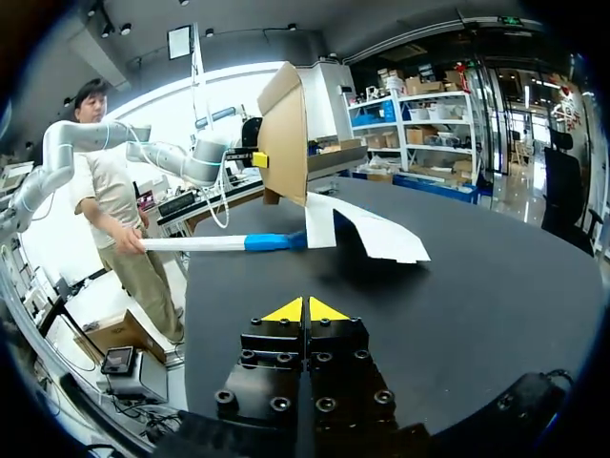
Between the spot at pixel <349, 264> and the spot at pixel <196, 96>, the more distant from the lens is the spot at pixel <196, 96>.
The range from the camera to the spot at pixel <406, 265> is 28.4 centimeters.
The spot at pixel <349, 264> and the spot at pixel <373, 309> are 10.5 centimeters apart.
Of the spot at pixel <274, 344> and the spot at pixel <164, 139>, the one farther from the camera is the spot at pixel <164, 139>.
The picture puts the spot at pixel <323, 95> at a depth of 328.3 centimeters.
The camera sees the spot at pixel <373, 309> at a depth of 22.8 centimeters.
